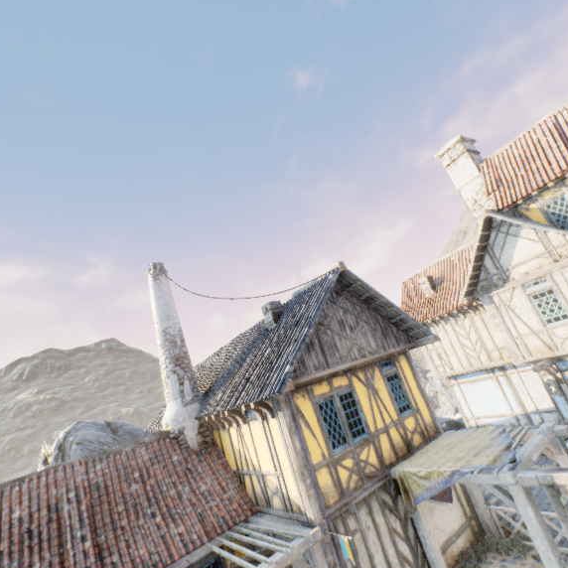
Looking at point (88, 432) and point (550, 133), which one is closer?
point (550, 133)

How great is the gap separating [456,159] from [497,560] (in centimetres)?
1606

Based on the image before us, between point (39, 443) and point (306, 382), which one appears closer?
point (306, 382)

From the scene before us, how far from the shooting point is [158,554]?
7401 millimetres

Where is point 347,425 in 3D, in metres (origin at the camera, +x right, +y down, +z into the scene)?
(1.68, 3.82, 8.48)

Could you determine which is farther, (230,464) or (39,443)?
(39,443)

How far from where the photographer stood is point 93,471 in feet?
29.1

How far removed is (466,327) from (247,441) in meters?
12.2

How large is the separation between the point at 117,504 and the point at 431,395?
47.2 metres

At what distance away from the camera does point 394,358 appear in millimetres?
10810

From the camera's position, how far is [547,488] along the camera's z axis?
237 inches

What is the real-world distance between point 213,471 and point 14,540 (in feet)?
15.9

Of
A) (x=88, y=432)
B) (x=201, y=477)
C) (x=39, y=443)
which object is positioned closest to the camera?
(x=201, y=477)

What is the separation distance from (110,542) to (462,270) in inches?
698

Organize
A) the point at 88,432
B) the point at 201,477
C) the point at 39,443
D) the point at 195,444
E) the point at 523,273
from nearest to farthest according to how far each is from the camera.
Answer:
the point at 201,477 < the point at 195,444 < the point at 523,273 < the point at 88,432 < the point at 39,443

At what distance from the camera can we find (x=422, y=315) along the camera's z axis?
17283mm

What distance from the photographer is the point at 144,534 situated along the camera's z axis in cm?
783

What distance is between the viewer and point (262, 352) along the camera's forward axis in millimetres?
9811

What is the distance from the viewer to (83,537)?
24.1 feet

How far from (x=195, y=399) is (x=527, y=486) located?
928cm

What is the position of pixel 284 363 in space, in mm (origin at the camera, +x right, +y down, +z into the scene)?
(4, 1957, 7661)

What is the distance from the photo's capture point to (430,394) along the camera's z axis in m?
46.5

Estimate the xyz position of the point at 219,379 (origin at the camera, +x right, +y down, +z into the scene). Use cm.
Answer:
(-235, 353, 1149)
